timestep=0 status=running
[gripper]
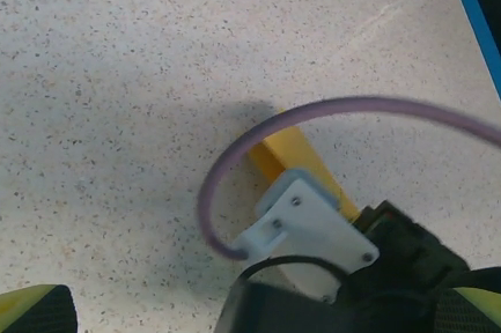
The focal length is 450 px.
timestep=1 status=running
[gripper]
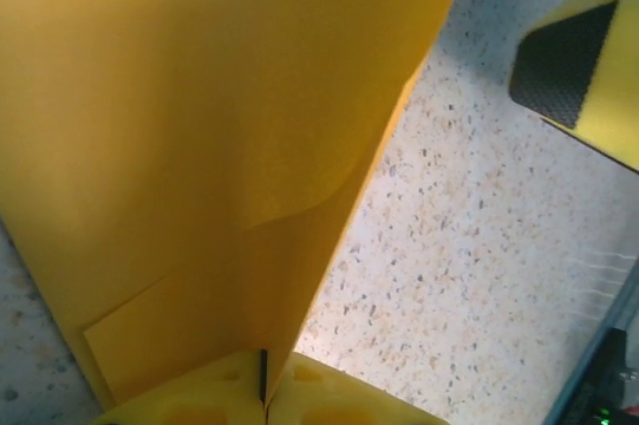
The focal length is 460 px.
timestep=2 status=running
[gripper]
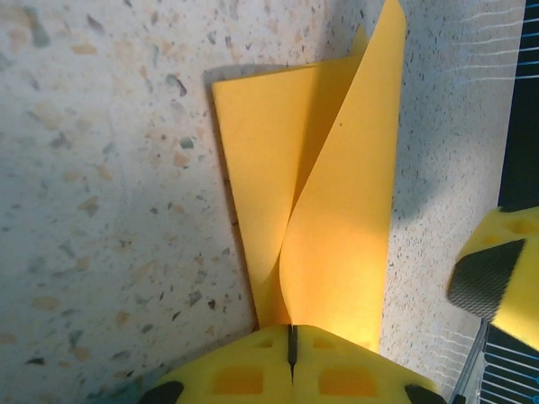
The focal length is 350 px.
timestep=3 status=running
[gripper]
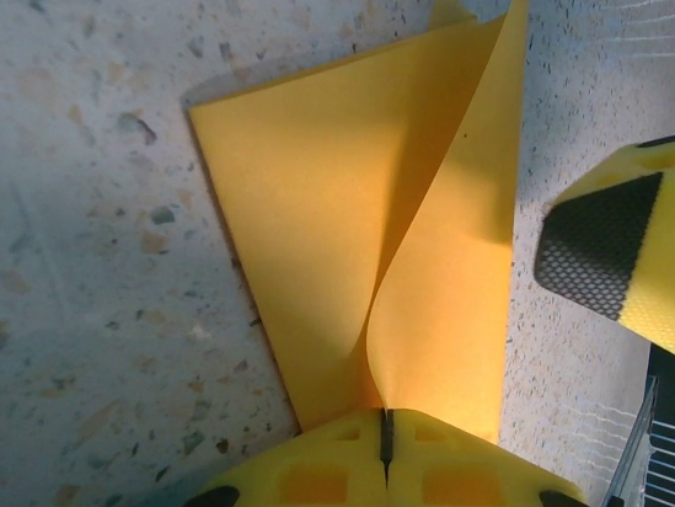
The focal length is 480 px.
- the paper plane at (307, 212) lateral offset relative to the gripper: Left: 1.3 cm
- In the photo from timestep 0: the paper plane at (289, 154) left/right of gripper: Right
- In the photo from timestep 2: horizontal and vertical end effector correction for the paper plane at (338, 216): Right: 1.3 cm and up: 2.7 cm
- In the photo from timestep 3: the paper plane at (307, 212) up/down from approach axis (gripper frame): Up: 4.5 cm
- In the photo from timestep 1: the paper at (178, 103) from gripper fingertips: 5.6 cm
